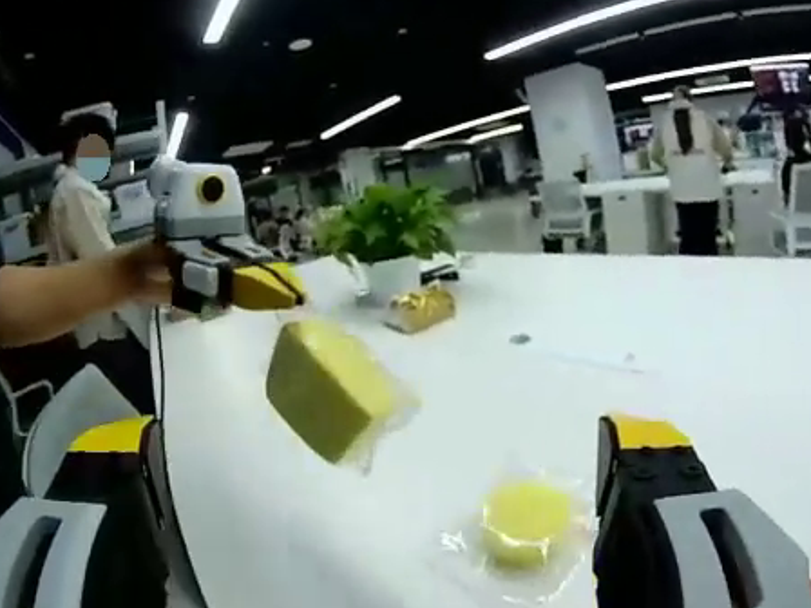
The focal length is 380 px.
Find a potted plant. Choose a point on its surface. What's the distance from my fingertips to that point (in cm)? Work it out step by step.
Where the fingertips would meet: at (409, 412), depth ≈ 12.8 cm
Potted plant: at (393, 227), depth ≈ 93.6 cm
Ahead = object depth − fingertip depth = 93.6 − 12.8 = 80.8 cm
Right of the fingertips ≈ 2.7 cm
Down from the fingertips ≈ -12.7 cm
Distance = √(ahead² + right² + down²) = √(80.8² + 2.7² + (-12.7)²) = 81.8 cm
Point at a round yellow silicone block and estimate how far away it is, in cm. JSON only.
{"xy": [525, 514], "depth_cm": 23.4}
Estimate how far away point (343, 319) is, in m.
1.002
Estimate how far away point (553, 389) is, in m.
0.461
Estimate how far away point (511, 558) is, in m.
0.216
